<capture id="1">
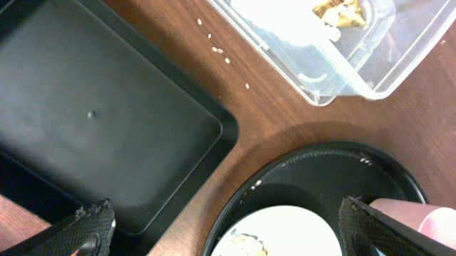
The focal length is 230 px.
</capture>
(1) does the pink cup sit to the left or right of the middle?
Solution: Right
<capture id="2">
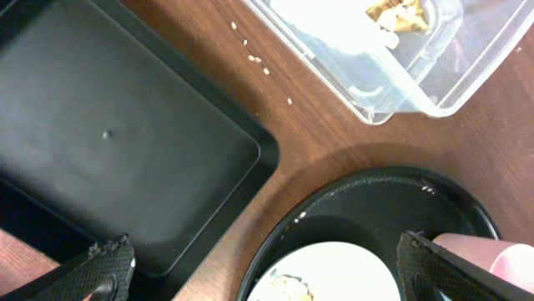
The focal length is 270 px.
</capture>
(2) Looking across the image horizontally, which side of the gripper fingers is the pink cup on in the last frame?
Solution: Right
